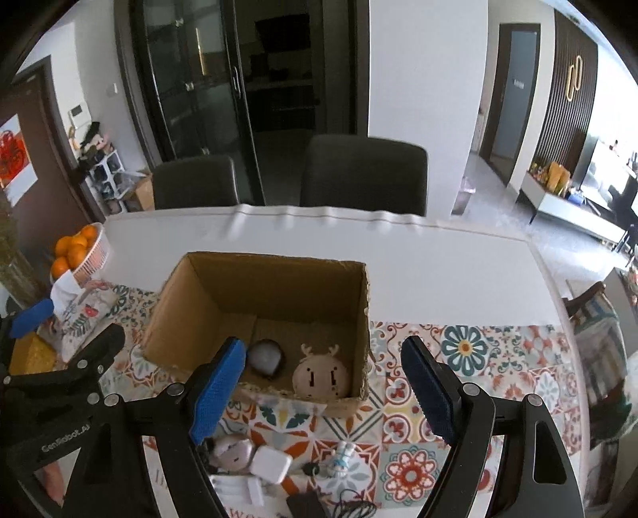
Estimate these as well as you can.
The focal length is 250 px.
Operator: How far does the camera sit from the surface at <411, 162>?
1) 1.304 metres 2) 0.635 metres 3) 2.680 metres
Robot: 2
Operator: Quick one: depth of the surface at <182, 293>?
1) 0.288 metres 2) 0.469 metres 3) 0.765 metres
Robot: 1
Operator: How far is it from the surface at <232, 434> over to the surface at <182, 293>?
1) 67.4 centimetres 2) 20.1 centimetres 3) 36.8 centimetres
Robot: 2
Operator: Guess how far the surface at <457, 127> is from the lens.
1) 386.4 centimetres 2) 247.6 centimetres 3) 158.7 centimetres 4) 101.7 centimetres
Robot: 4
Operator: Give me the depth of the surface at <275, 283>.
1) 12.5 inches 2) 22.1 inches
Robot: 1
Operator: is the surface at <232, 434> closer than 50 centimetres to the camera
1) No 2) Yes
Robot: 2
